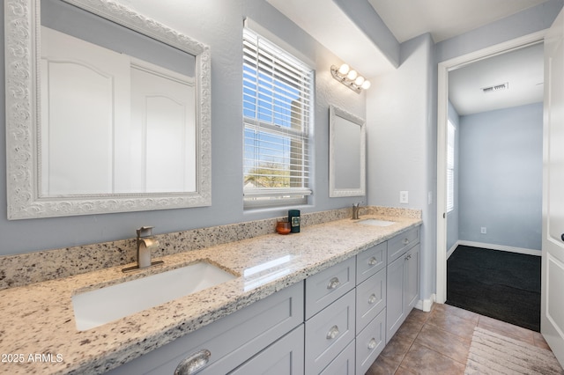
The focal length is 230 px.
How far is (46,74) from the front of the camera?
78cm

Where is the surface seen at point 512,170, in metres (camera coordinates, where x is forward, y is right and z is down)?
(4.07, 4.02, -0.30)

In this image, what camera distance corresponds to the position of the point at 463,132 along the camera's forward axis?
179 inches

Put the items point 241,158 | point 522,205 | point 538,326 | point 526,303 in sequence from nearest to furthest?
point 241,158 → point 538,326 → point 526,303 → point 522,205

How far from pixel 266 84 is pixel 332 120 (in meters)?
0.70

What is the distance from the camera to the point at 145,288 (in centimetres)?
88

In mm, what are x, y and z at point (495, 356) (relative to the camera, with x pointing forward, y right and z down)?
(1586, 1452, 1147)

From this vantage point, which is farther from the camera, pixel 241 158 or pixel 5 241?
pixel 241 158

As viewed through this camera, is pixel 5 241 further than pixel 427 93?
No

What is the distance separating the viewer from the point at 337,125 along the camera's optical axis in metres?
2.10

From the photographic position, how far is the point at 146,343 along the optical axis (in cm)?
51

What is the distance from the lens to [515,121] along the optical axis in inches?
159

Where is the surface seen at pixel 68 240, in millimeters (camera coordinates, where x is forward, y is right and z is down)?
(828, -758, 189)

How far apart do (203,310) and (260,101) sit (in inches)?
50.9

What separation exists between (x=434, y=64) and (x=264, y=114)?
75.9 inches

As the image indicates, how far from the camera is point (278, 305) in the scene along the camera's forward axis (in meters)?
0.83

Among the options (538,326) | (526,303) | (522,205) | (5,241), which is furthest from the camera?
(522,205)

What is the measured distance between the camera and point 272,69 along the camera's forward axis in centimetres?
162

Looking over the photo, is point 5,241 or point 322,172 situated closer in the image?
point 5,241

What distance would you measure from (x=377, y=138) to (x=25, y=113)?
2.55 meters

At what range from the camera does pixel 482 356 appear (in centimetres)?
158

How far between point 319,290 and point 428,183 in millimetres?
1765

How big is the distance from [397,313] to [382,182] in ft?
4.05
